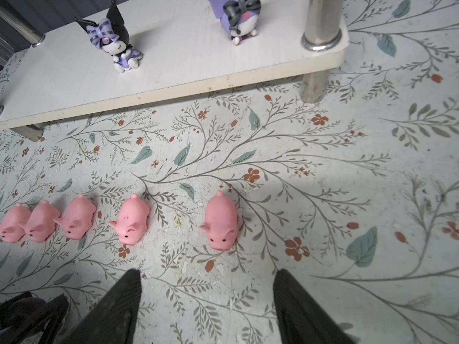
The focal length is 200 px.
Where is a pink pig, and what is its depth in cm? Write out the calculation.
Pixel: (129, 226)
Endpoints: (120, 211), (145, 231)
Apparent size = √((145 − 120)² + (231 − 211)²) = 32 px
True size ≈ 3.3 cm
Depth = focal length × true size ÷ apparent size = 200 × 3.3 ÷ 32 = 20.6 cm
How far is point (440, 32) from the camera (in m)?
0.207
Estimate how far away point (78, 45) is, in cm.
31.9
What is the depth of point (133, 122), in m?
0.304
